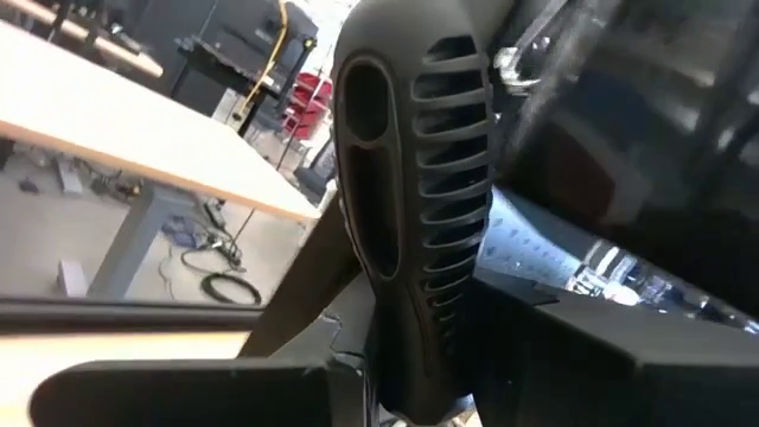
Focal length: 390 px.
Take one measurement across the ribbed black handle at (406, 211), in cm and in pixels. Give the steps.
True span ≈ 2.7 cm
Opposite edges: (345, 213), (487, 210)
Apparent span = sqrt((487 - 345)^2 + (213 - 210)^2) = 142 px
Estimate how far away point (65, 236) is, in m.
1.83
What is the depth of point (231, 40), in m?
2.50
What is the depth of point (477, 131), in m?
0.07
